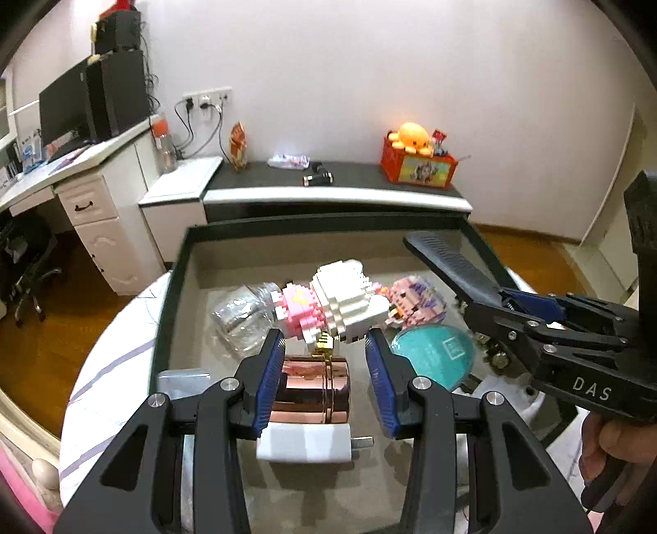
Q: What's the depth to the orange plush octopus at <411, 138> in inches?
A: 36.7 inches
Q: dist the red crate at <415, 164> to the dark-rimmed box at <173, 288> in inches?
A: 43.6 inches
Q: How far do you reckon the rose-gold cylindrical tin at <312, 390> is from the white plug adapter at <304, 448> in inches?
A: 1.3 inches
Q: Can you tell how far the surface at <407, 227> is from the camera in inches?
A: 9.1 inches
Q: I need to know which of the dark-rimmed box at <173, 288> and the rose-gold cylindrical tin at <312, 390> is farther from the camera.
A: the dark-rimmed box
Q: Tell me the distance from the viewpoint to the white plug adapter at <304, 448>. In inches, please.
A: 4.2 inches
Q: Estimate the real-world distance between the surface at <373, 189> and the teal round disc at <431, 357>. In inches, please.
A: 37.6 inches
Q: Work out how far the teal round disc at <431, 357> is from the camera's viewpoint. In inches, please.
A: 6.0 inches
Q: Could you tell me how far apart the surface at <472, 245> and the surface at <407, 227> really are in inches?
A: 3.0 inches
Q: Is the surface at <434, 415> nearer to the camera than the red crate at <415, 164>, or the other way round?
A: the surface at <434, 415>
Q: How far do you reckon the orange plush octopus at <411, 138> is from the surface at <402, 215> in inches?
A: 36.6 inches
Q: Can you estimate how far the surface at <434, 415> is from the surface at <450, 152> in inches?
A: 58.5 inches
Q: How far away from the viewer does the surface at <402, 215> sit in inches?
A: 8.9 inches
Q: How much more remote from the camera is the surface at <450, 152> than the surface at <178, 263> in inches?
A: 39.4 inches
